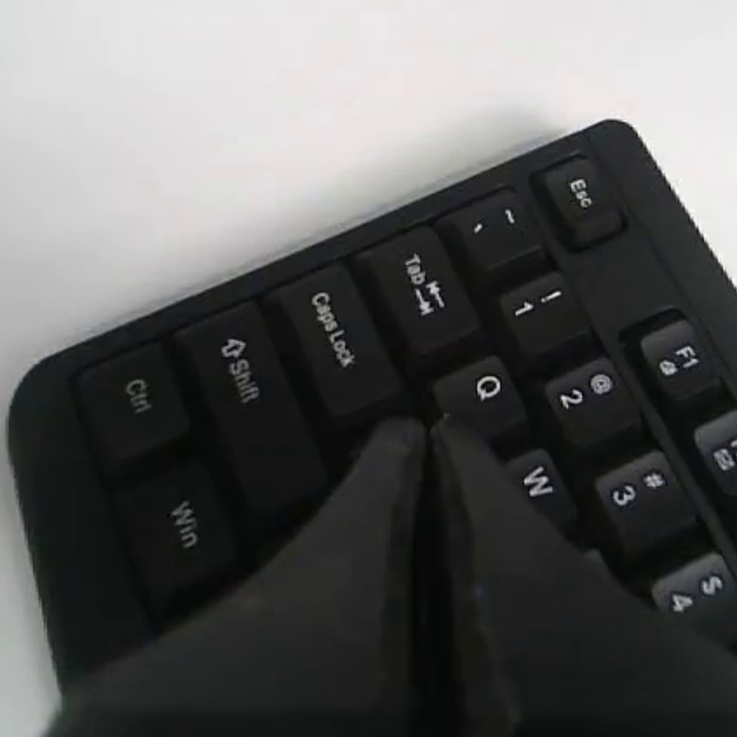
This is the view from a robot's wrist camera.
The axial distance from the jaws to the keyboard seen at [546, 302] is 2.1 in.
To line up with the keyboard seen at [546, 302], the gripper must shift right.
